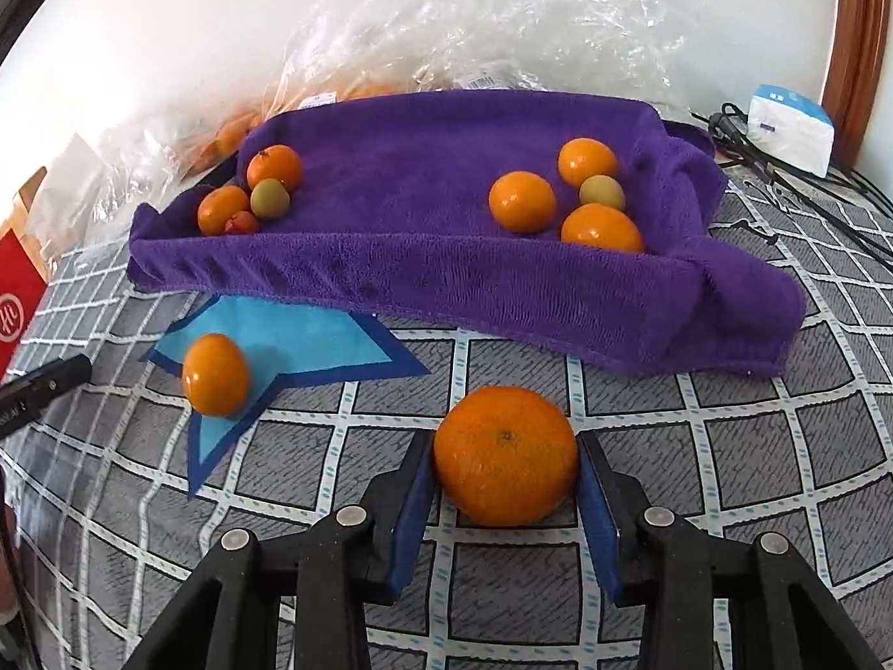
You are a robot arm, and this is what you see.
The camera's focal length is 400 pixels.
The orange located at x=506, y=458 is approximately 3.9 centimetres in width.
Of the orange located at x=506, y=458 and the purple towel, the one nearer the lens is the orange.
The Euclidean distance from the purple towel located at x=399, y=155 to the orange located at x=506, y=458 measures 24.6 centimetres.
